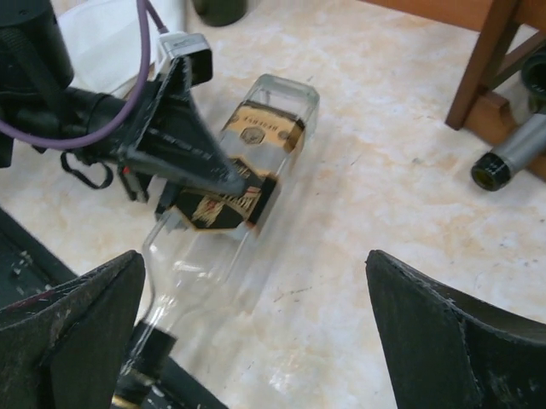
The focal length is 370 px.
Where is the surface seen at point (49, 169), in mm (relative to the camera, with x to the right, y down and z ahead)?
(-248, -38, 401)

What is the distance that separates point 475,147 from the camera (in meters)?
0.346

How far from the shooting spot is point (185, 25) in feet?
1.602

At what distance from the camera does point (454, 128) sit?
1.171 feet

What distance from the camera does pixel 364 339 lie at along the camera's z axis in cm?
27.6

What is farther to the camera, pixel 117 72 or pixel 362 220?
pixel 117 72

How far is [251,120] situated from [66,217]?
21.9cm

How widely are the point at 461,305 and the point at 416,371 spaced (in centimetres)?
2.5

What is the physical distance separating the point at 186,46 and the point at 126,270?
10.54 inches

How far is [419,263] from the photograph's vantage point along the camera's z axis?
29.9cm

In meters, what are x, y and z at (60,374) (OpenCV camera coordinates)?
(-0.050, 0.040, 0.084)

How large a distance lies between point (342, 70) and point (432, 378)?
38.1 centimetres

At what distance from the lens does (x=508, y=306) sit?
275mm

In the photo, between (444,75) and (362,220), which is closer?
(362,220)

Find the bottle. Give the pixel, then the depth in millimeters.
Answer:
[245, 170], 273 millimeters

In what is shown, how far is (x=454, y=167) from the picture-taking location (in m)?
0.338

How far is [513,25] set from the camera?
0.264 meters

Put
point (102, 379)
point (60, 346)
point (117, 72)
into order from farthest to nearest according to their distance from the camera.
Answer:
point (117, 72) → point (102, 379) → point (60, 346)
